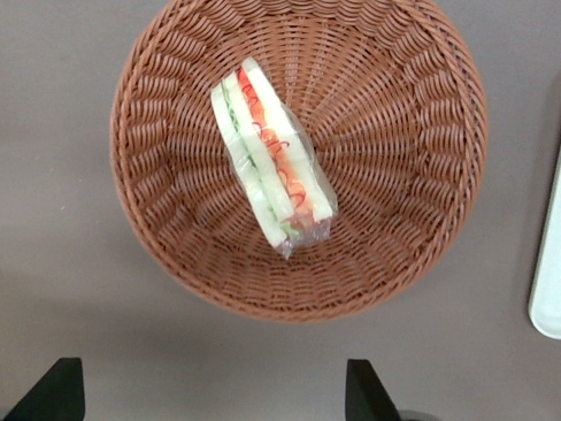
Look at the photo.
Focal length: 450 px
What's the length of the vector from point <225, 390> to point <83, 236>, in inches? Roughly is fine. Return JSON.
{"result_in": 9}
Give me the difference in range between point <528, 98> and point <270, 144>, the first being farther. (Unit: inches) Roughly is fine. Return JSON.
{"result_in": 3}
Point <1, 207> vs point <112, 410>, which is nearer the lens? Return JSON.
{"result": "point <1, 207>"}
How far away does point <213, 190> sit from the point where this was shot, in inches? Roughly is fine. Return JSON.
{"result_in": 16}
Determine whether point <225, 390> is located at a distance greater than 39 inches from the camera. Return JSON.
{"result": false}
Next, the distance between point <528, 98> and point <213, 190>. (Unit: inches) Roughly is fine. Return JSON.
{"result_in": 11}
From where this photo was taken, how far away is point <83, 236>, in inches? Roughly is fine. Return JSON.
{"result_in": 17}
